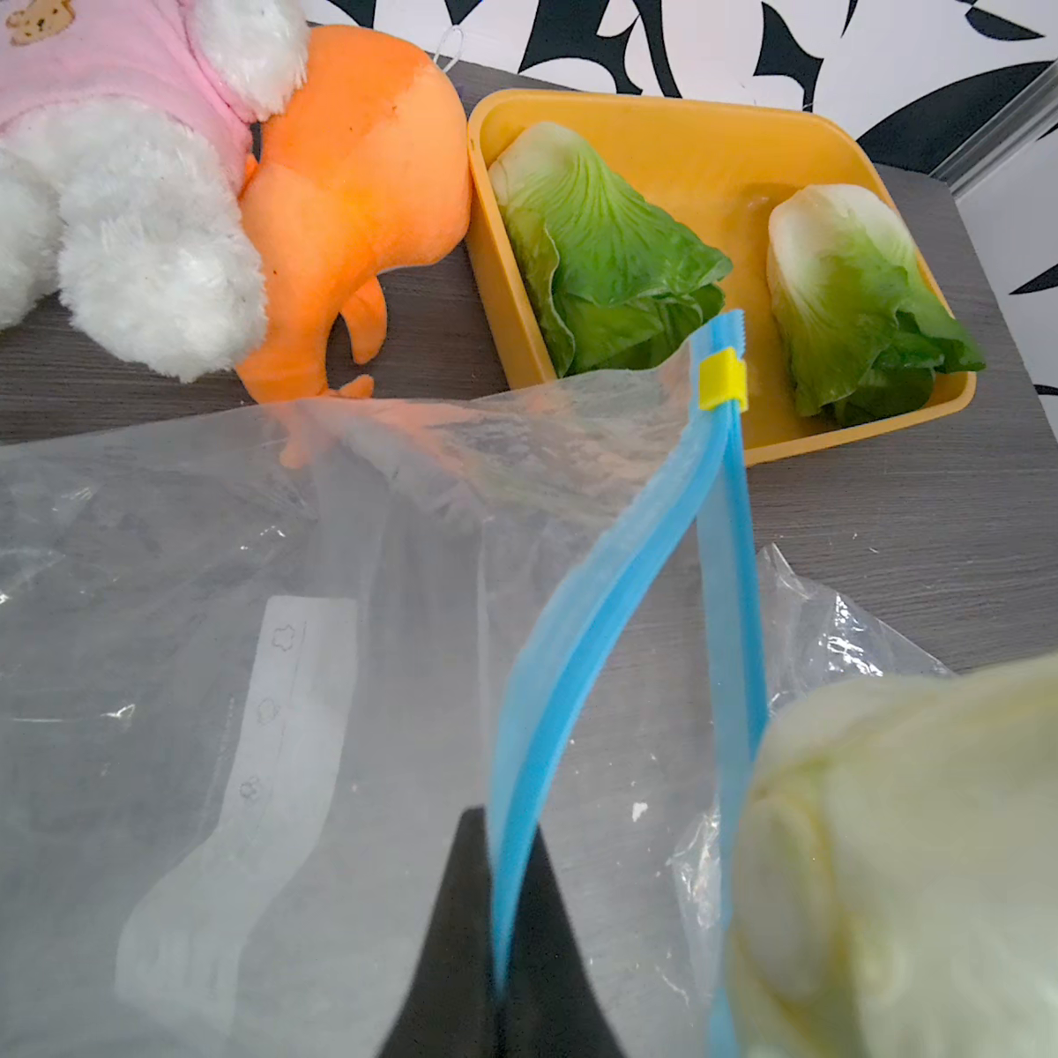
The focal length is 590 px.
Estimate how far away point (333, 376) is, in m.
0.334
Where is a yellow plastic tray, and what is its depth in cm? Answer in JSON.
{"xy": [714, 160], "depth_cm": 45.3}
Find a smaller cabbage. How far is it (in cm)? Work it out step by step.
Pixel: (868, 328)
Opposite edges: (781, 203), (907, 411)
Apparent size = sqrt((907 - 781)^2 + (411 - 203)^2) = 243 px
Actual size: about 16.7 cm
Depth = focal length * actual size / apparent size = 590 * 16.7 / 243 = 40.5 cm
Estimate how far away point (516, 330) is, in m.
0.320
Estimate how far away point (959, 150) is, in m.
0.651
